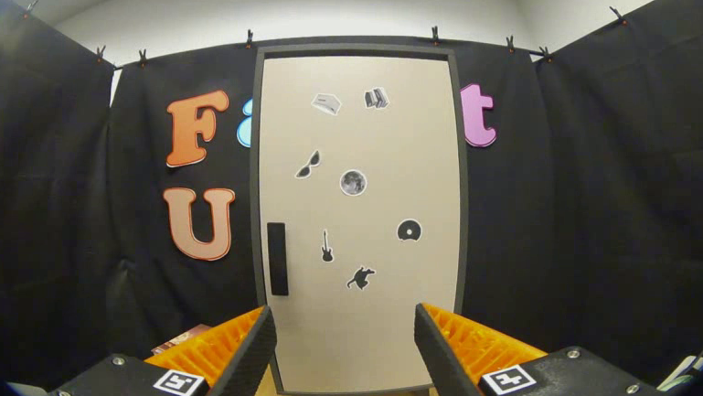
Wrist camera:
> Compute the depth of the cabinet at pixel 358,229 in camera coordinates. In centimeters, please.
49.7 centimeters
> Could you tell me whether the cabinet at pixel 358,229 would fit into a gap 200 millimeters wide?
no
